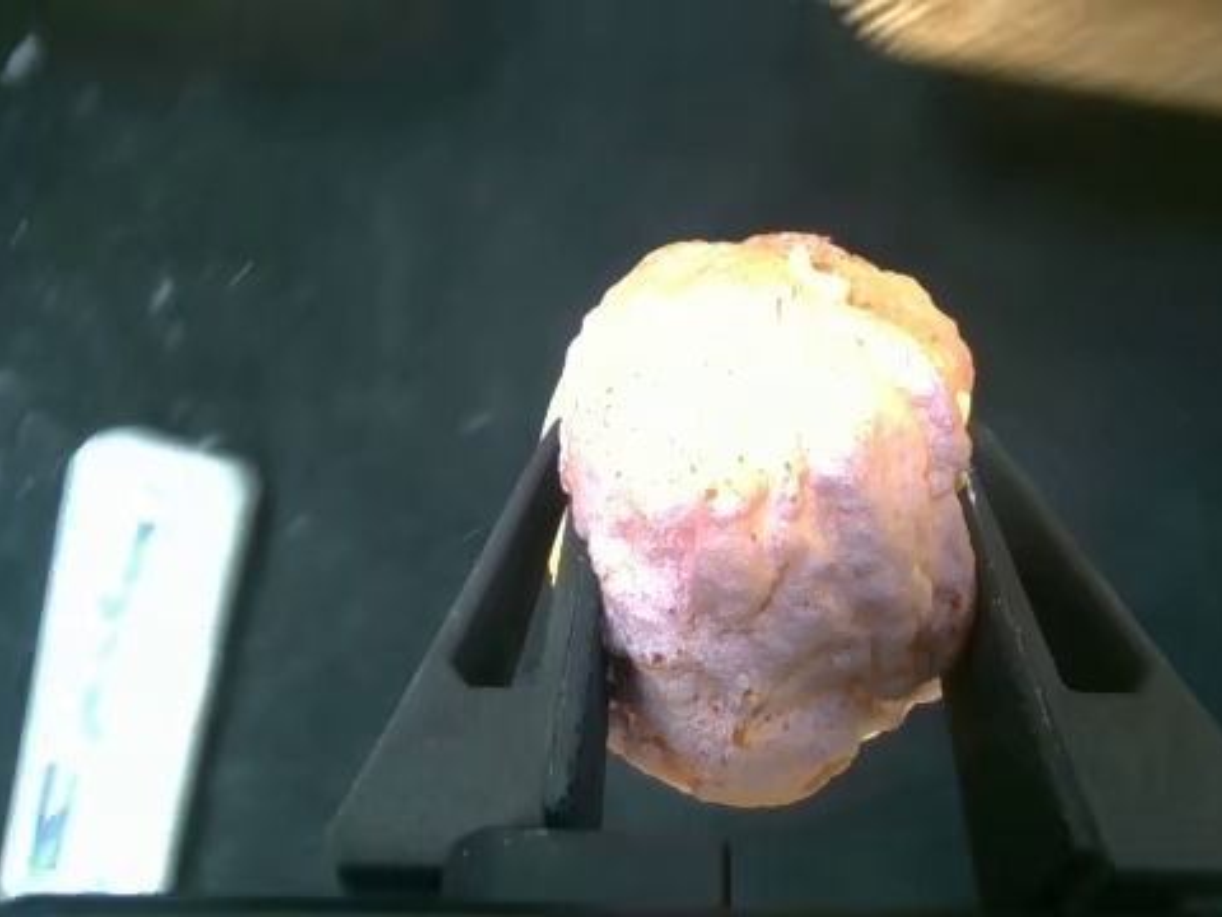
The crusty bread roll seen at (767, 385) width (centimeters)?
Answer:
4.4 cm
how big is the crusty bread roll seen at (767, 385) lengthwise
Answer in centimeters.
Answer:
7.1 cm
How far back from the lens is the crusty bread roll seen at (767, 385) (centimeters)?
Answer:
8.9 cm
